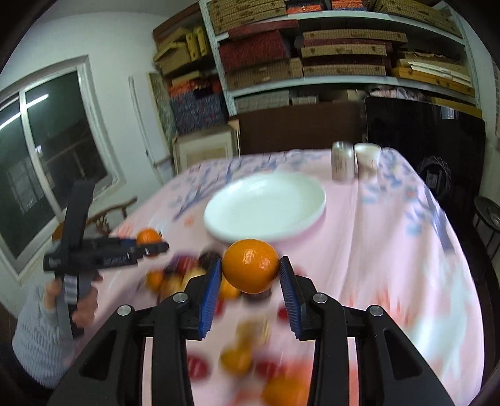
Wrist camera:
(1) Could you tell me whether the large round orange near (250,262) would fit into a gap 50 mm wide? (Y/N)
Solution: Y
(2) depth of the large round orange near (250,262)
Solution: 107 mm
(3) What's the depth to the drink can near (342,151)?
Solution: 412 mm
